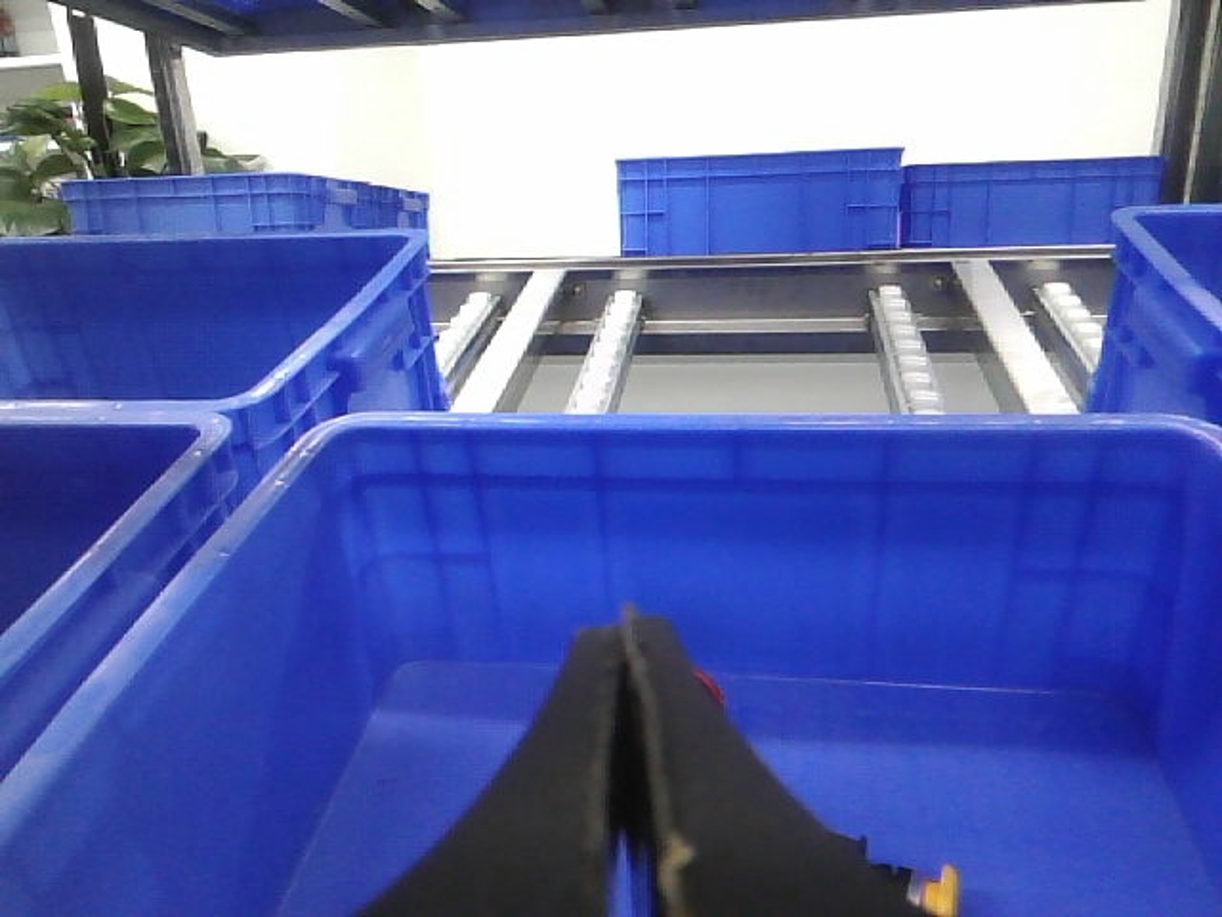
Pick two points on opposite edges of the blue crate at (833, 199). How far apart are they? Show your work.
True size ≈ 41.8 cm
Edge pixels: (621, 209), (898, 198)
Size in pixels = √((898 − 621)² + (209 − 198)²) = 277 px
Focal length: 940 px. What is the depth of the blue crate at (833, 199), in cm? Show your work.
Distance = focal length × true size / size in pixels = 940 × 41.8 / 277 = 141.8 cm
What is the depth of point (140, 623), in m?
0.346
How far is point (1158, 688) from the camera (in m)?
0.456
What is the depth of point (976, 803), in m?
0.444
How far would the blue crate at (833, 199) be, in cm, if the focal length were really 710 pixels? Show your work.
Distance = focal length × true size / size in pixels = 710 × 41.8 / 277 = 107.1 cm
